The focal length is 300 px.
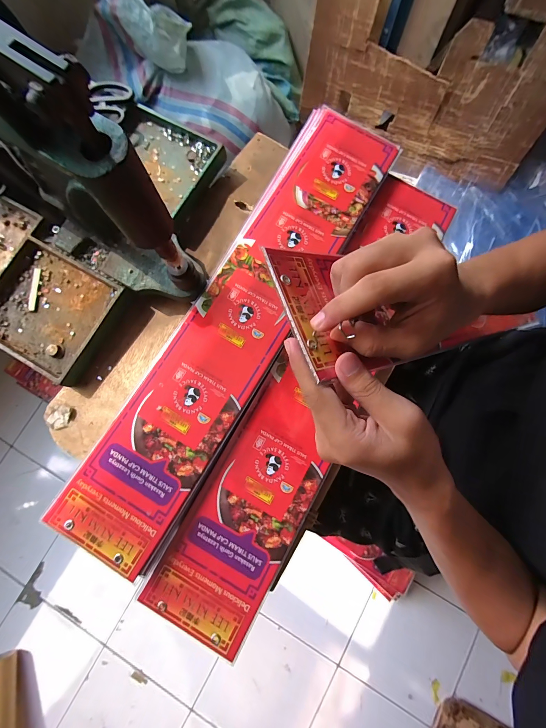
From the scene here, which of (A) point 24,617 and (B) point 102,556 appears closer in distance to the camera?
(B) point 102,556

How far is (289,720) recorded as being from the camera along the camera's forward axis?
918mm

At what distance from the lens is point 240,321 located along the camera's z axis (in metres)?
0.343

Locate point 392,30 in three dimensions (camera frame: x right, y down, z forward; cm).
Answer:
(37.6, -104.7, 94.3)

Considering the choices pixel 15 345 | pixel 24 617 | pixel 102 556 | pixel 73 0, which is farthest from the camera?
pixel 24 617

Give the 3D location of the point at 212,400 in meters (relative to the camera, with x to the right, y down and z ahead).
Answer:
(-0.066, 0.039, 0.324)

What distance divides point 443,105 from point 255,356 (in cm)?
127.3

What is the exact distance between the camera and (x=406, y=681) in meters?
0.927

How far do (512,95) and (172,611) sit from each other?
1.576 metres

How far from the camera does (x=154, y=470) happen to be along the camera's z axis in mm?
307

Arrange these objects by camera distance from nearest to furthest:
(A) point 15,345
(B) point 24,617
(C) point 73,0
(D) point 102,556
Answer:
(D) point 102,556 < (A) point 15,345 < (C) point 73,0 < (B) point 24,617

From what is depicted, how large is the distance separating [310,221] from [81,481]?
15.08 inches

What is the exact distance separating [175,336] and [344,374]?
8.29 inches

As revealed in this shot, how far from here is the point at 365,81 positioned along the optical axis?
3.455 feet

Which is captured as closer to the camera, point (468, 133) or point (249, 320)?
point (249, 320)

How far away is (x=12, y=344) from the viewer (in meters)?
0.358

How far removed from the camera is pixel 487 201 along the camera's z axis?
112.3 cm

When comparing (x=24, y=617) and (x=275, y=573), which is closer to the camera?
(x=275, y=573)

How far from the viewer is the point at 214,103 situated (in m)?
0.933

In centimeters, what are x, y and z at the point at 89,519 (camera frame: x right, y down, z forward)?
(-17.9, 15.2, 29.4)

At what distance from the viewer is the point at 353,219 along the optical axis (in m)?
0.369

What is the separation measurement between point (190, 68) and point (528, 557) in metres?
1.390

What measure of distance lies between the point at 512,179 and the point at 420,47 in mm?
566
